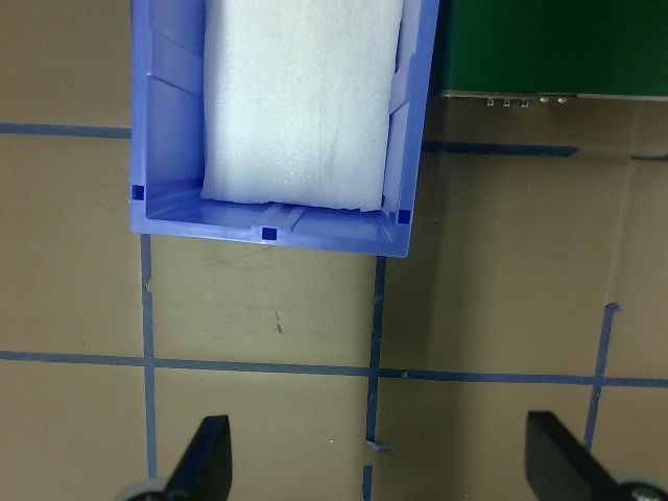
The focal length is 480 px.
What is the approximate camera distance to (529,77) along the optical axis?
1.271ft

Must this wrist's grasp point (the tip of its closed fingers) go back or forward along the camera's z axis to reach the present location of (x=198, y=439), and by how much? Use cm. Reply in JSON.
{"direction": "back", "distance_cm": 3.1}

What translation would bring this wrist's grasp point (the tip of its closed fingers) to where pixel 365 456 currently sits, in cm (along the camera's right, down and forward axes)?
(2.0, 17.2, 38.2)

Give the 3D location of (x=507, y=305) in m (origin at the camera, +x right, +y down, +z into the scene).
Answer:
(0.178, 0.055, 0.506)

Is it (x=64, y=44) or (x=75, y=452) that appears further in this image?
(x=75, y=452)

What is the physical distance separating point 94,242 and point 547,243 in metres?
0.46

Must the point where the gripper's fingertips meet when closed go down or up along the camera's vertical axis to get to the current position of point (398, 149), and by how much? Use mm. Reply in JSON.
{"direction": "up", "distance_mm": 137}

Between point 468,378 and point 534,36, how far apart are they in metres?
0.34

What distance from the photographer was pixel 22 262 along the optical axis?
1.641ft

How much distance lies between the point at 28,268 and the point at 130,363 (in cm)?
14.4

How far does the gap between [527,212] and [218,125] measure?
311mm

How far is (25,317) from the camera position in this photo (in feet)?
1.68

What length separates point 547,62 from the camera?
1.263 feet

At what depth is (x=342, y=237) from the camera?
13.64 inches

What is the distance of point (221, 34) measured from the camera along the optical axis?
0.42 m

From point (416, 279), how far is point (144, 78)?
1.019 ft

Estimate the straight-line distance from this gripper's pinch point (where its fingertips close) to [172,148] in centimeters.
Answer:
29.9

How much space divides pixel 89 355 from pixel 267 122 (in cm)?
31.7

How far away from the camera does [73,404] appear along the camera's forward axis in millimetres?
532

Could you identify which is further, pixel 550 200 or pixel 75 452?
pixel 75 452

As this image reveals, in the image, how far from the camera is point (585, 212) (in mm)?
485

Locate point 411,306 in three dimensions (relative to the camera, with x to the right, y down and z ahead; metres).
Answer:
(0.078, 0.056, 0.507)

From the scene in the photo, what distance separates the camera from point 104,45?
0.46 meters

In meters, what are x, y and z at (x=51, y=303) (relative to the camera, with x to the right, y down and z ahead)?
(-0.300, 0.054, 0.509)

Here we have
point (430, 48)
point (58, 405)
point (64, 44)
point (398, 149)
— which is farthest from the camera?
point (58, 405)

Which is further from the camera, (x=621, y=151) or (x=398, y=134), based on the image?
(x=621, y=151)

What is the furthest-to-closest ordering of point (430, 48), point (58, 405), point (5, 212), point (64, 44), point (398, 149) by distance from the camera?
1. point (58, 405)
2. point (5, 212)
3. point (64, 44)
4. point (398, 149)
5. point (430, 48)
